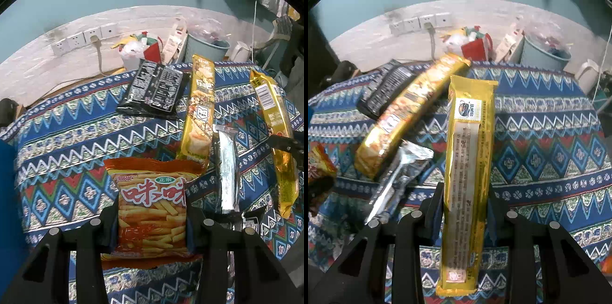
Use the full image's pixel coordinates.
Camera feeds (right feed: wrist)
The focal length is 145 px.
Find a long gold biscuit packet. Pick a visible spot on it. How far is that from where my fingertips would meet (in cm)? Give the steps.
Where the fingertips would meet: at (465, 191), depth: about 12.9 cm
Long gold biscuit packet: at (468, 145), depth: about 9.5 cm
Ahead = object depth - fingertip depth = 9.5 - 12.9 = -3.4 cm
Right of the fingertips: about 0.2 cm
Down from the fingertips: about -4.1 cm
Distance = sqrt(ahead^2 + right^2 + down^2) = sqrt((-3.4)^2 + 0.2^2 + (-4.1)^2) = 5.3 cm
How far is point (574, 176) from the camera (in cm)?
14.8
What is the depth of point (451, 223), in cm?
9.0
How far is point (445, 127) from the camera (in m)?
0.192
